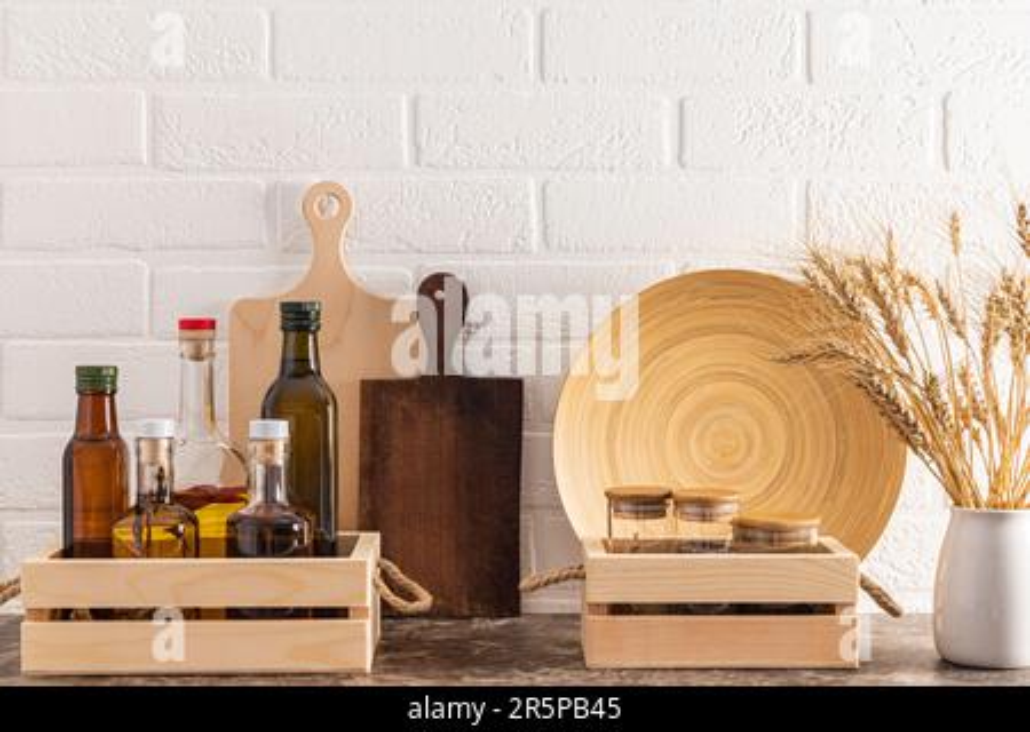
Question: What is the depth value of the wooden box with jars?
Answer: 1.64 metres

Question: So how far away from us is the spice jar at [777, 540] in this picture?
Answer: 1.67 metres

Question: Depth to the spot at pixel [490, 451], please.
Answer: 1.85 metres

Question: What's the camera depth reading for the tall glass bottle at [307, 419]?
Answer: 1.74 metres

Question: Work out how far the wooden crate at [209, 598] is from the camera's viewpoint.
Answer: 1.62 metres

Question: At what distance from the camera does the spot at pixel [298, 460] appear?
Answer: 1.74 metres

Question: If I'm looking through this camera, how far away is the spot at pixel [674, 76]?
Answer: 1.91 metres

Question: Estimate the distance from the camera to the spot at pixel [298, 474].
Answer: 1.75 metres

